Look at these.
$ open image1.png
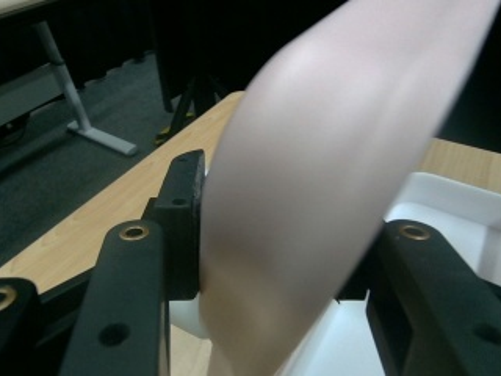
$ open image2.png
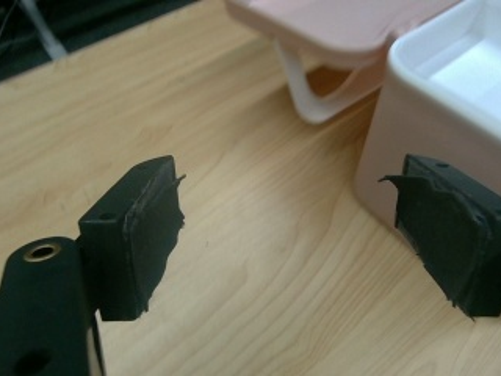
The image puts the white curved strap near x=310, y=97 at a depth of 0.318 m.
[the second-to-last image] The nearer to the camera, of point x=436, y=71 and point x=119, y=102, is point x=436, y=71.
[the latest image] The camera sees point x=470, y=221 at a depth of 0.072 m.
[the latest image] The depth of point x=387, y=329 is 0.224 m.
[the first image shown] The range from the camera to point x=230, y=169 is 0.071 m.
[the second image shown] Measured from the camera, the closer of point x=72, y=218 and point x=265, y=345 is point x=265, y=345.
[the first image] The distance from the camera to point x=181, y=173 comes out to 0.102 m.
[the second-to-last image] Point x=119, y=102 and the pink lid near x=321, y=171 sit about 2.220 m from each other.
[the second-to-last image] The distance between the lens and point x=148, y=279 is 0.062 m.
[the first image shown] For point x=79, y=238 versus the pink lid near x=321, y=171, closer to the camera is the pink lid near x=321, y=171.
